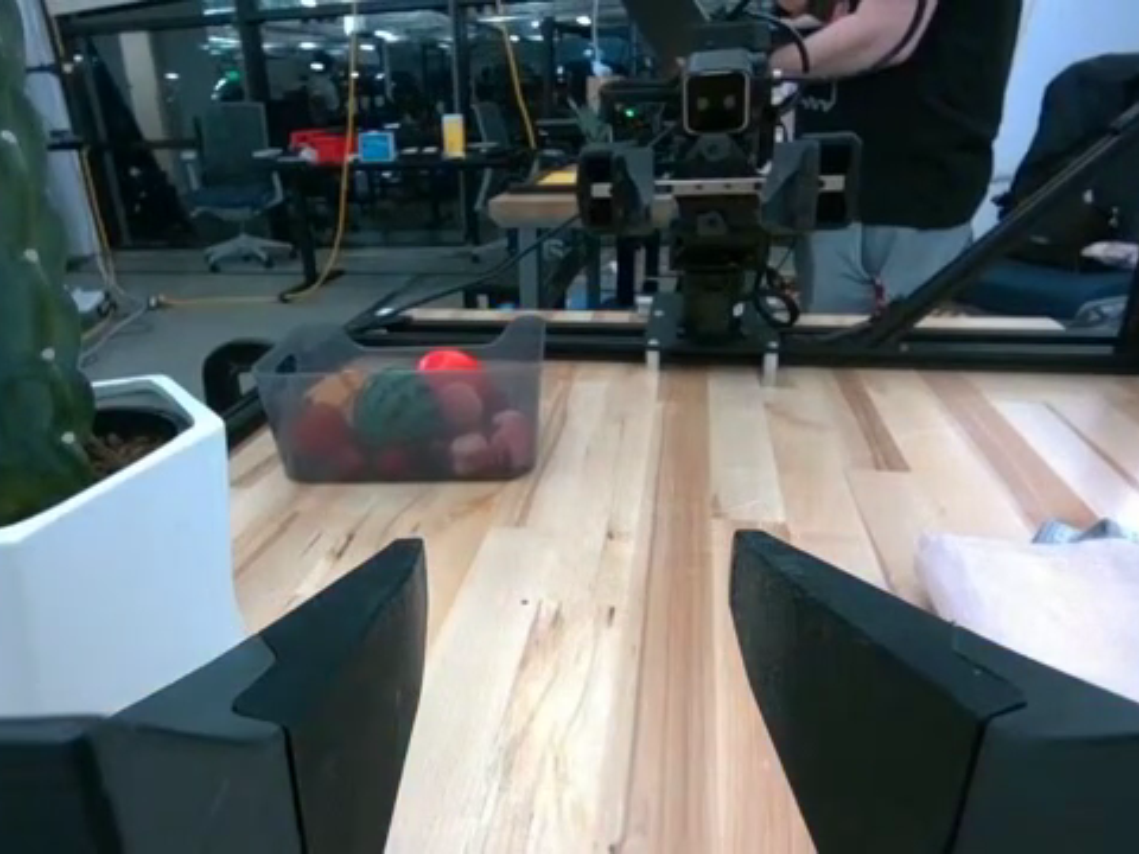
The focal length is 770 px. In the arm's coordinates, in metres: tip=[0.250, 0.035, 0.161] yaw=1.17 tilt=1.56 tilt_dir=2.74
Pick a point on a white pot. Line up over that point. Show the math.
White pot: pixel (34, 617)
Spot straight below the gripper: below the picture
Gap right in the picture ≈ -0.134 m
Gap up in the picture ≈ 0.072 m
Picture right, in the arm's axes = (cos(yaw), sin(yaw)) = (cos(1.17), sin(1.17)) = (0.390, 0.921)
Picture up, in the arm's axes = (-sin(yaw), cos(yaw)) = (-0.921, 0.390)
Move = gap right × picture right + gap up × picture up = -0.134 × (0.390, 0.921) + 0.072 × (-0.921, 0.390) = (-0.119, -0.095) m
Goal = tip + move = (0.250, 0.035) + (-0.119, -0.095) = (0.131, -0.060) m
Distance to move = √((-0.119)² + (-0.095)²) = 0.152 m
Lined up before moving (within 0.02 m)? 0.152 ≥ 0.02, so no
